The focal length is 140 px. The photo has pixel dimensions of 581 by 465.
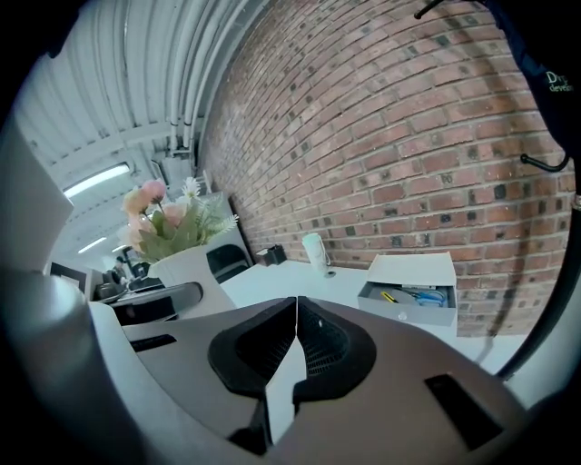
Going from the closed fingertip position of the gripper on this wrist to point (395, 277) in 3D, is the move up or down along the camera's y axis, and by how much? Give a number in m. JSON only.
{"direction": "down", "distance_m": 0.071}

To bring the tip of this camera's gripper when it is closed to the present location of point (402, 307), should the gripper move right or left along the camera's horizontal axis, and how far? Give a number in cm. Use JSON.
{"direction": "right", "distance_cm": 24.6}

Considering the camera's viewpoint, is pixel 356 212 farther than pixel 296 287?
No

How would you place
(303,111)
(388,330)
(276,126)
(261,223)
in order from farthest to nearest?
(261,223) > (276,126) > (303,111) > (388,330)

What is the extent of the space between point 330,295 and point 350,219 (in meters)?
0.303

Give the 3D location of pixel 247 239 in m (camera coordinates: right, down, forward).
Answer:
(-0.510, 0.083, 1.431)

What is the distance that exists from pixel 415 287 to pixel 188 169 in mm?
3219

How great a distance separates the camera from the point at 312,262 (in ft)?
2.068

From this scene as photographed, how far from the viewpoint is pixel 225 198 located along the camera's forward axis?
1.291 m

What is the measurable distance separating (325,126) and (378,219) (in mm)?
400

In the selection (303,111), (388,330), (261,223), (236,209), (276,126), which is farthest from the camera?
(236,209)

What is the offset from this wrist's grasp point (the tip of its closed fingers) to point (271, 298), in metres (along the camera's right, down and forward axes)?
(-0.095, 0.246, 0.468)

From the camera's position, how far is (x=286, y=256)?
38.47 inches

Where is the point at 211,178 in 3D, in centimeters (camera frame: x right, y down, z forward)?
(-116.2, -74.8, 168.7)

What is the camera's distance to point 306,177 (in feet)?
1.987

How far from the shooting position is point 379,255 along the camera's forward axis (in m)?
0.438

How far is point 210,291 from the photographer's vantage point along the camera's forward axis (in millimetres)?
139

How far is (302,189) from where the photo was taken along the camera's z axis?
64.6cm

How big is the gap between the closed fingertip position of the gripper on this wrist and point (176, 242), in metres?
0.133

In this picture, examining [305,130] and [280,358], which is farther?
[305,130]

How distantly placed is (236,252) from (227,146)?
0.991 metres

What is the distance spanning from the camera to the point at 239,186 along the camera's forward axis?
3.726 feet

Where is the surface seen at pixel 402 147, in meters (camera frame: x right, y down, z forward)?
(0.318, -0.248, 0.304)

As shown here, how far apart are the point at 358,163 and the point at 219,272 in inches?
51.28

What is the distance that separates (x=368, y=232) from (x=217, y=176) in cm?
172.9

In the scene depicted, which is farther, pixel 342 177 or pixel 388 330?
pixel 342 177

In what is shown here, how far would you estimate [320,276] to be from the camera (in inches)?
24.24
